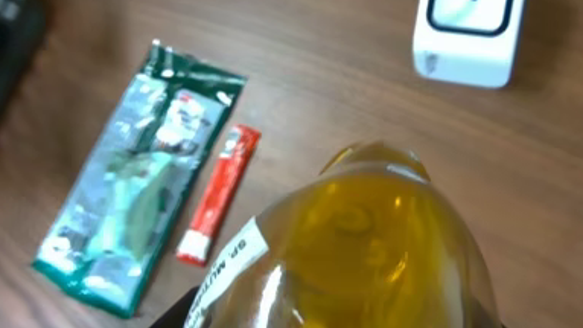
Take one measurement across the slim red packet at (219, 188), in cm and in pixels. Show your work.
Actual size ≈ 15.2 cm
Opposite edges: (188, 262), (246, 127)
Size in pixels = √((246 - 188)² + (262 - 127)²) = 147 px
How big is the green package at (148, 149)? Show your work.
Actual size ≈ 29.4 cm
Opposite edges: (77, 298), (193, 58)
Size in pixels = √((193 - 77)² + (298 - 58)²) = 267 px
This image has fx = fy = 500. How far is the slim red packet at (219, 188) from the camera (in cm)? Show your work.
Depth = focal length · actual size / size in pixels = 500 · 15.2 / 147 = 51.7 cm
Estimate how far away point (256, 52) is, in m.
0.567
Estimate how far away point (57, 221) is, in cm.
55.4
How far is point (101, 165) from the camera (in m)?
0.563
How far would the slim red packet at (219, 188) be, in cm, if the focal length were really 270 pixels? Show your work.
Depth = focal length · actual size / size in pixels = 270 · 15.2 / 147 = 27.9 cm
